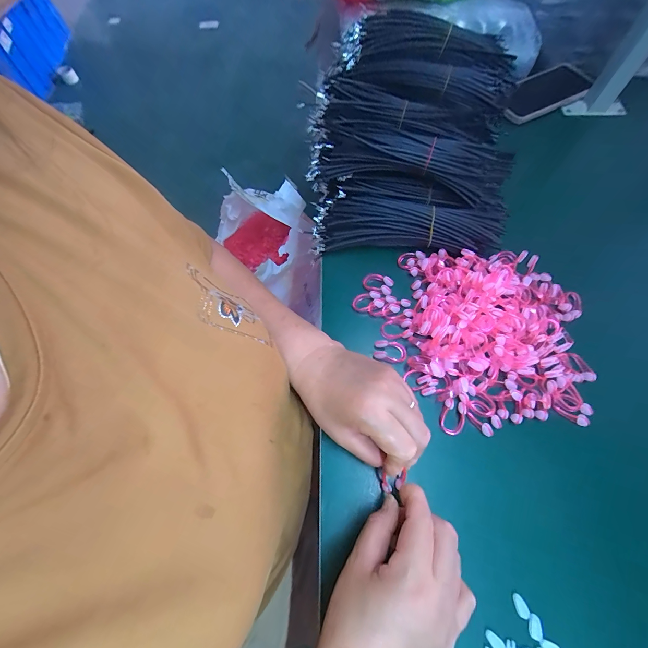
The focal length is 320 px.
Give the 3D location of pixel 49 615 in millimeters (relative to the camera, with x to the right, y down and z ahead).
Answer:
(-98, 104, 114)

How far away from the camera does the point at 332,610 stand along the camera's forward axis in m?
0.22

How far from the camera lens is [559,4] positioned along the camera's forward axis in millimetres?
515

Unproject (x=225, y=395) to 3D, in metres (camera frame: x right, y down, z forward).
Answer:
(-0.068, 0.050, 0.220)

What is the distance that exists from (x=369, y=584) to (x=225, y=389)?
164 mm

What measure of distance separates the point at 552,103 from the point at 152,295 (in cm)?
69.4

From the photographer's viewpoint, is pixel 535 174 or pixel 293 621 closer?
pixel 293 621

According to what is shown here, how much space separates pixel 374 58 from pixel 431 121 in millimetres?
112

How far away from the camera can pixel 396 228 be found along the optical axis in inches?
15.55

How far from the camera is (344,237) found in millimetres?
403

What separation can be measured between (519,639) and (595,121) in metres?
0.78

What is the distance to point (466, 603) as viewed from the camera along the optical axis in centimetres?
24.2

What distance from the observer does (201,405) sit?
0.665 ft

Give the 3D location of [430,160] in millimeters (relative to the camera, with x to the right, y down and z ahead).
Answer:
(125, -192, 376)

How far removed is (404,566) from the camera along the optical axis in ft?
0.70

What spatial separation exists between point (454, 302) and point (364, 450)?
0.628 ft

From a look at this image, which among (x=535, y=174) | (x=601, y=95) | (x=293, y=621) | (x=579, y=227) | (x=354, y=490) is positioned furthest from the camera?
(x=579, y=227)

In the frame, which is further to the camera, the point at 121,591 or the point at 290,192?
the point at 290,192

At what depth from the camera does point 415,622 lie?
198 millimetres

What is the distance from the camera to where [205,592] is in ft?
0.54

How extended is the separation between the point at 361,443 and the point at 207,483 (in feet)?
0.46

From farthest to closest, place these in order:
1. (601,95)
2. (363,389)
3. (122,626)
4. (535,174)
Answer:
(535,174) → (601,95) → (363,389) → (122,626)

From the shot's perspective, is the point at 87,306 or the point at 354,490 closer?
the point at 87,306
